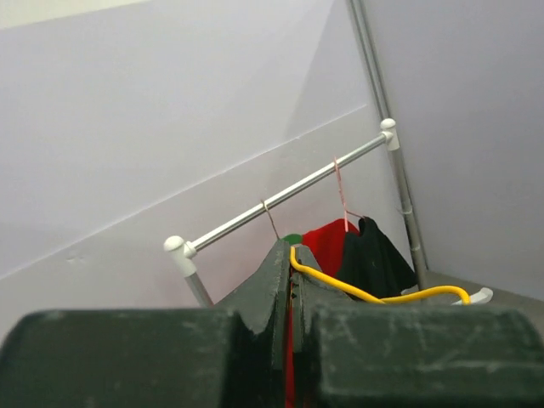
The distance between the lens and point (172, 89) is 29 inches.
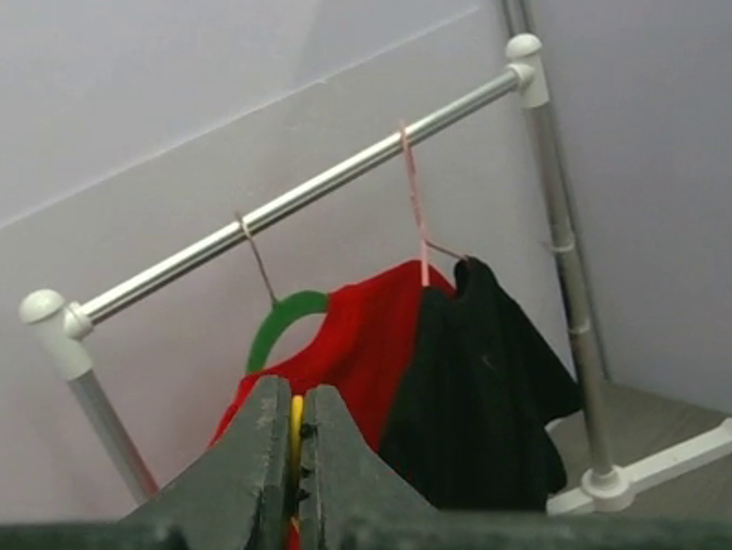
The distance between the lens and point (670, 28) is 36 inches.
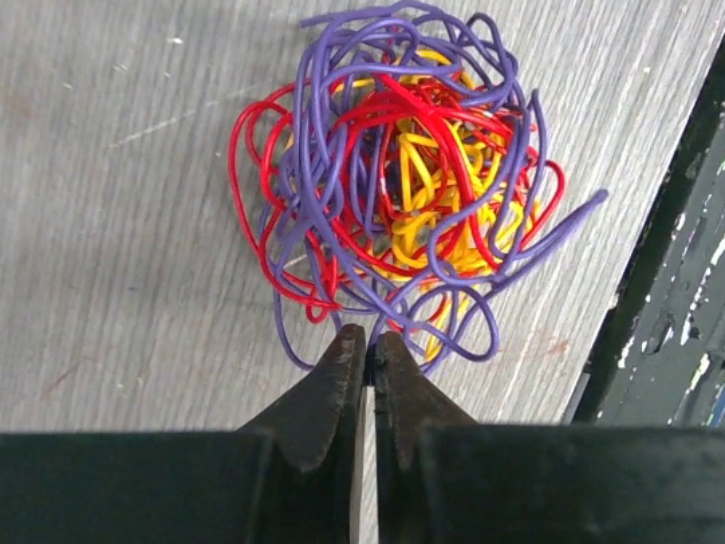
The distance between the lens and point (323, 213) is 6 inches.
